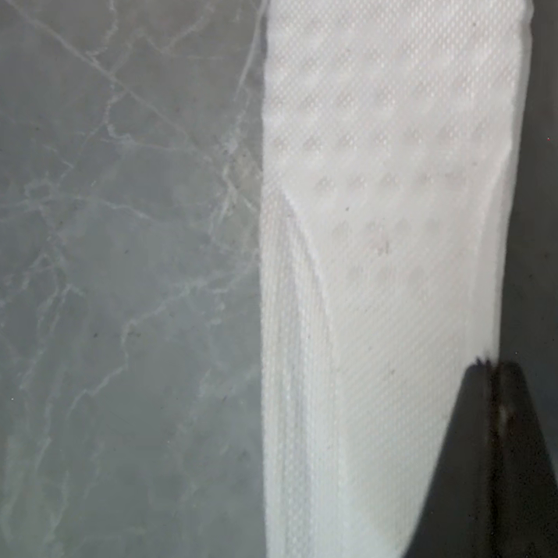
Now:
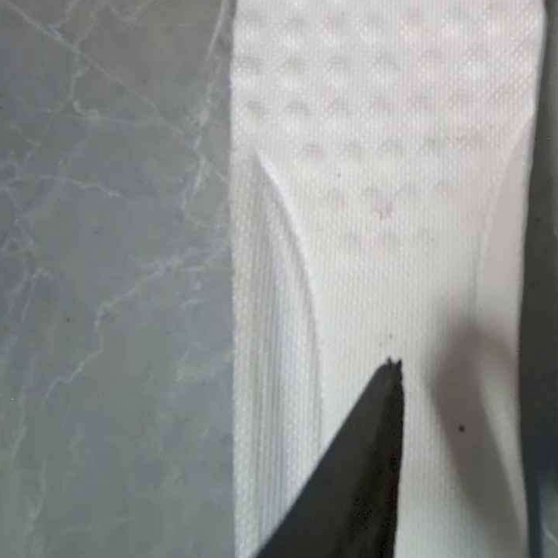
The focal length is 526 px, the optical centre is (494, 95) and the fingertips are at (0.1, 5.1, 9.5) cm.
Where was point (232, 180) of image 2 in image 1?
[261, 211]
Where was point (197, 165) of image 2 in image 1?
[225, 191]
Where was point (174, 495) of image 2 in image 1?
[192, 507]
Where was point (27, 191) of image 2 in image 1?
[60, 210]
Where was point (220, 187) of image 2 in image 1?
[245, 214]
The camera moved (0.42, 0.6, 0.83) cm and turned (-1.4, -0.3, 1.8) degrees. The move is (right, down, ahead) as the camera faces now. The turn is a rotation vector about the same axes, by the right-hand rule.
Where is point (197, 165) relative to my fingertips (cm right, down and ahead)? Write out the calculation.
Match in image 1: (225, 191)
Lens distortion: small
With the camera's turn undone = (225, 191) rotated by (1.4, 0.3, -1.8) degrees = (233, 186)
Shift in x = 233 - 197 = 36 px
Pixels from centre = 233 - 494 = -261 px
Depth = (focal length × move right - pixels from centre × move ahead) / shift = (526 × 0.42 - (-261) × 0.83) / 36 = (220.92 - (-216.63)) / 36 = 437.55 / 36 = 12.2 cm
Right of the camera = (x - centre x) × depth / focal length = (197 - 494) × 12.2 / 526 = -6.9 cm
Down from the camera = (y - centre y) × depth / focal length = (165 - 95) × 12.2 / 526 = 1.6 cm
Offset = (right, down, depth) - fingertips = (-6.9, 1.6, 12.2) - (0.1, 5.1, 9.5) = (-7.0, -3.5, 2.7) cm
If I closed now, would that point be between the fingertips? no
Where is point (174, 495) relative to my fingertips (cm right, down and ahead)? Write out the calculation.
Match in image 1: (192, 507)
Lens distortion: small
With the camera's turn undone = (192, 507) rotated by (1.4, 0.3, -1.8) degrees = (214, 494)
Shift in x = 214 - 174 = 40 px
Pixels from centre = 214 - 494 = -280 px
Depth = (focal length × move right - pixels from centre × move ahead) / shift = (526 × 0.42 - (-280) × 0.83) / 40 = (220.92 - (-232.4)) / 40 = 453.32 / 40 = 11.3 cm
Right of the camera ≈ -6.9 cm
Down from the camera ≈ 8.0 cm
Offset = (right, down, depth) - fingertips = (-6.9, 8.0, 11.3) - (0.1, 5.1, 9.5) = (-7.0, 2.9, 1.8) cm
If I closed now, would that point be between the fingertips? no
